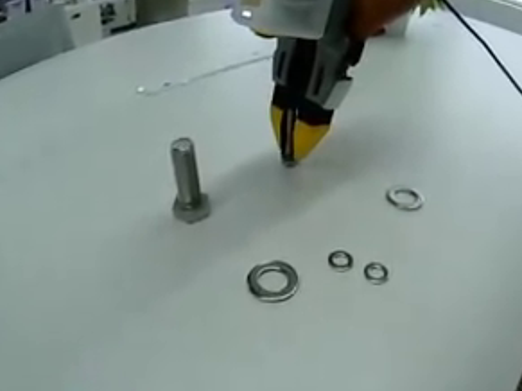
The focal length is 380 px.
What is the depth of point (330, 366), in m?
0.214
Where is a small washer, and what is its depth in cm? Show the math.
Pixel: (280, 268)
Endpoints: (248, 288), (297, 276)
Size in pixels = √((297 - 248)² + (288 - 276)²) = 50 px
Real size ≈ 3.5 cm
Distance from the camera = focal length × real size / size in pixels = 380 × 3.5 / 50 = 26.6 cm
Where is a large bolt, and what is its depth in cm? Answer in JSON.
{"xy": [192, 205], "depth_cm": 29.5}
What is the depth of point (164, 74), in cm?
57.4
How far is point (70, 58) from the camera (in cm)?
71.1
